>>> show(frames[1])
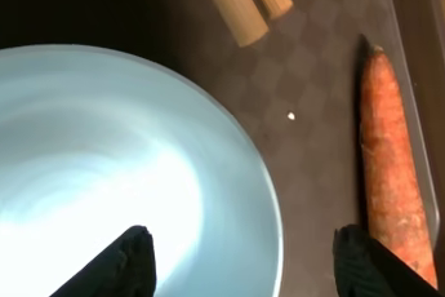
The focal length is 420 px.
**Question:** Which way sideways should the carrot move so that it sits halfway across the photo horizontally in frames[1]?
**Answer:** left

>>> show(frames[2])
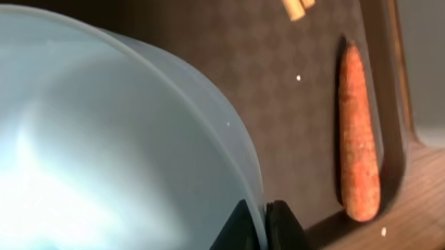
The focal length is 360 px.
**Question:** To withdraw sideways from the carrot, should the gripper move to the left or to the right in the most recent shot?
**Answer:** left

